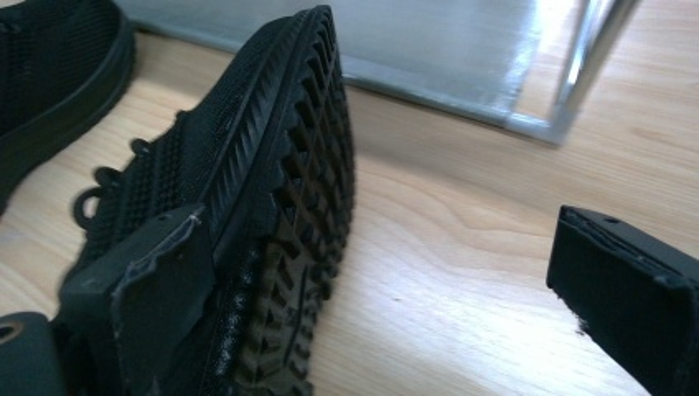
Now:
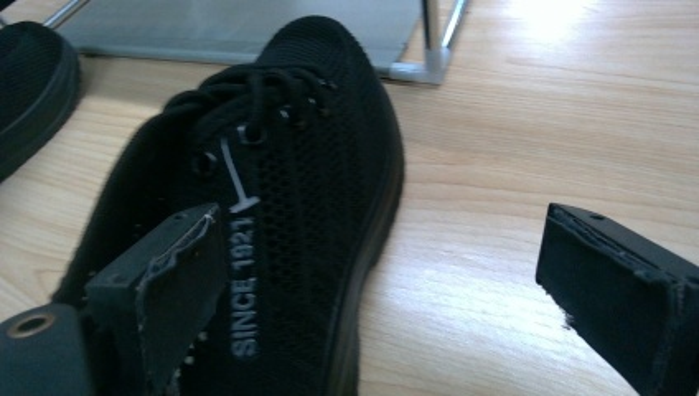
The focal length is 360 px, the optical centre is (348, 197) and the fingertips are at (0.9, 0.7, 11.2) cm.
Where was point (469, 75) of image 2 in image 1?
[591, 140]
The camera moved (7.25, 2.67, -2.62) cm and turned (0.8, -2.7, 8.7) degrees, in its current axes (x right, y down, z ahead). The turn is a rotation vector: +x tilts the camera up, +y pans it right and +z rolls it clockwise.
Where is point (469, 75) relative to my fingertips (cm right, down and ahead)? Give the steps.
Match in image 1: (591, 140)
Lens distortion: small
Corrected for the turn = (591, 140) rotated by (-0.8, 2.7, -8.7) degrees = (604, 105)
Shift in x = 604 - 469 = 135 px
Pixels from centre = 604 - 348 = 256 px
Depth = (focal length × move right - pixels from centre × move ahead) / shift = (360 × 7.25 - 256 × (-2.62)) / 135 = (2610 - (-670.72)) / 135 = 3280.72 / 135 = 24.3 cm
Right of the camera = (x - centre x) × depth / focal length = (469 - 348) × 24.3 / 360 = 8.2 cm
Down from the camera = (y - centre y) × depth / focal length = (75 - 197) × 24.3 / 360 = -8.2 cm
Offset = (right, down, depth) - fingertips = (8.2, -8.2, 24.3) - (0.9, 0.7, 11.2) = (7.3, -8.9, 13.1) cm
Between the fingers? no
